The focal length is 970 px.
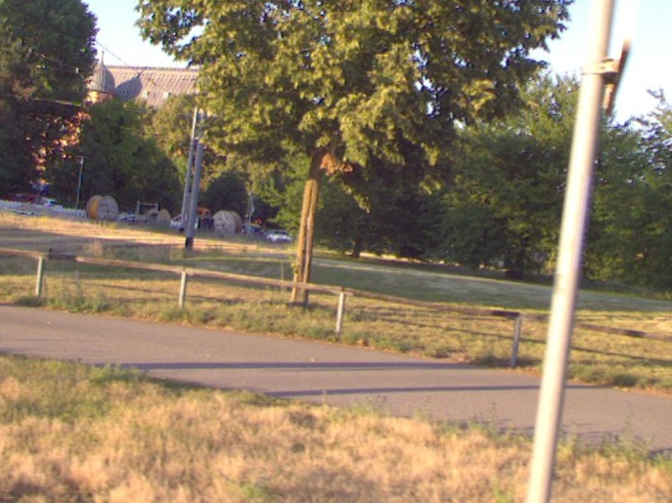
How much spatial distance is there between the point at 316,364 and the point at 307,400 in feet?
6.75

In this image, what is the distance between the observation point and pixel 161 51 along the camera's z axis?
1556 centimetres

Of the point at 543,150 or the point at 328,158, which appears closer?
the point at 328,158

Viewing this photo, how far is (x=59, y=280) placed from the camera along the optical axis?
16.7 m

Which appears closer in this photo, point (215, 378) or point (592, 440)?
point (592, 440)

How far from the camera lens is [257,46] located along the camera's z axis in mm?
14634

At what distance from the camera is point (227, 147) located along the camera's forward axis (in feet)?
47.6

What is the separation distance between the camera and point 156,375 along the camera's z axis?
8707 millimetres

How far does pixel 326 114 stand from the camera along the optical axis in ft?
47.0

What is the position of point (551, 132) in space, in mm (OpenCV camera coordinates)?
(9562, -5123, 43332)

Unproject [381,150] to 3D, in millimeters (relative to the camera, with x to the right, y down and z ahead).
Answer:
(708, -1499, 14908)

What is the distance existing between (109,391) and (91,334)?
3.71m

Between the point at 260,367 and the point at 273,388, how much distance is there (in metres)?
1.03

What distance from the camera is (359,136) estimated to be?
13.7 meters

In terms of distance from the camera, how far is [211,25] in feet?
45.3

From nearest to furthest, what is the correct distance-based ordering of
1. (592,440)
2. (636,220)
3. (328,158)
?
(592,440) < (328,158) < (636,220)

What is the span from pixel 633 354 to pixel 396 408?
25.2ft

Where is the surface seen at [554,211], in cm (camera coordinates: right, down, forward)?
(911, -162, 4078)

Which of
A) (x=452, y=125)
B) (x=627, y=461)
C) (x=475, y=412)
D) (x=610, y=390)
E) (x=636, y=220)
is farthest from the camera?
(x=636, y=220)

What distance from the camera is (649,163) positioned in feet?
126

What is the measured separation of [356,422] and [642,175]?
3272 centimetres

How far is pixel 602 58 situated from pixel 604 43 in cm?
8
